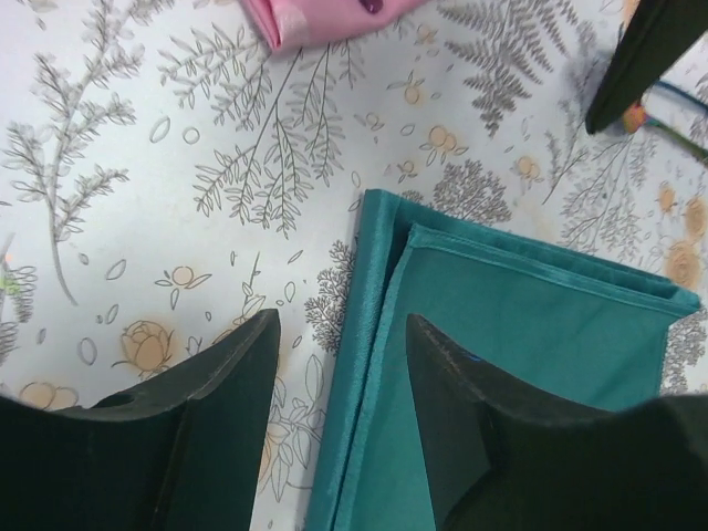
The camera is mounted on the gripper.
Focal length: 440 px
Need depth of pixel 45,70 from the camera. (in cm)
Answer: 15.0 centimetres
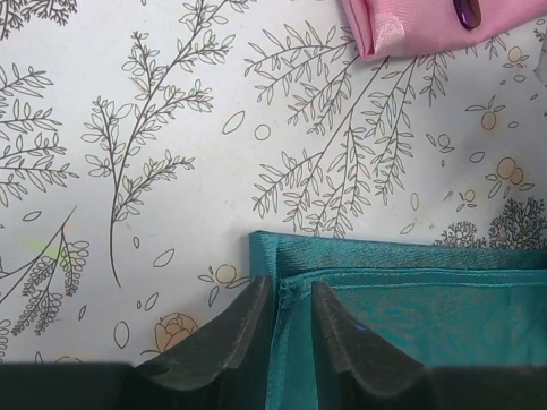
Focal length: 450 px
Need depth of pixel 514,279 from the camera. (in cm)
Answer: 19.6 centimetres
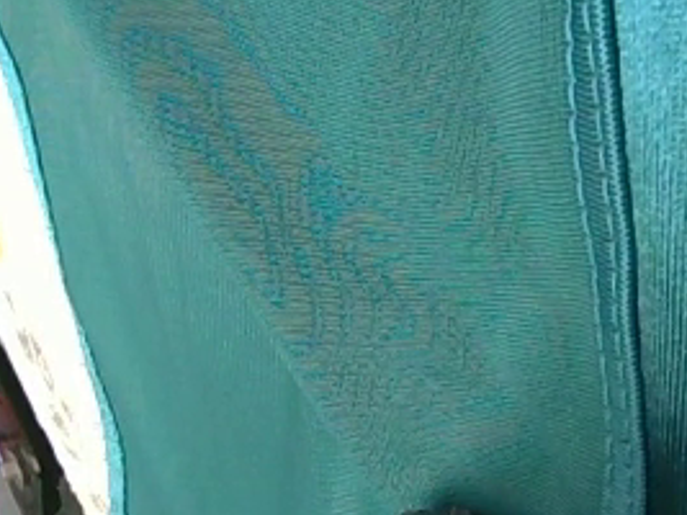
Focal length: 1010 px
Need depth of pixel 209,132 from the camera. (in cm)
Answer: 18.1 centimetres
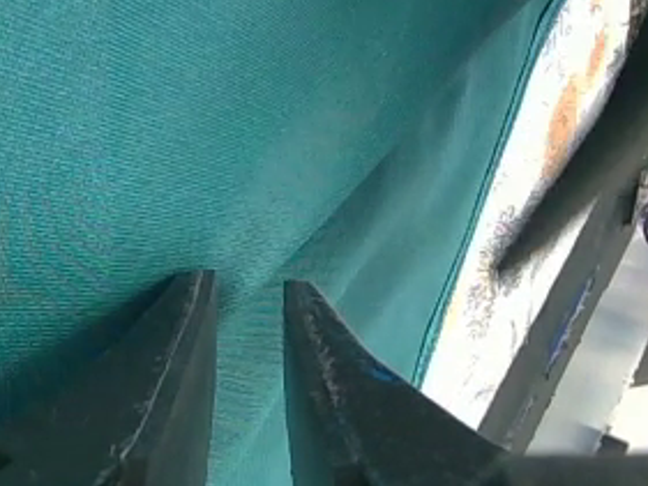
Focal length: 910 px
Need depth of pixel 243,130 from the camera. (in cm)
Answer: 14.6 centimetres
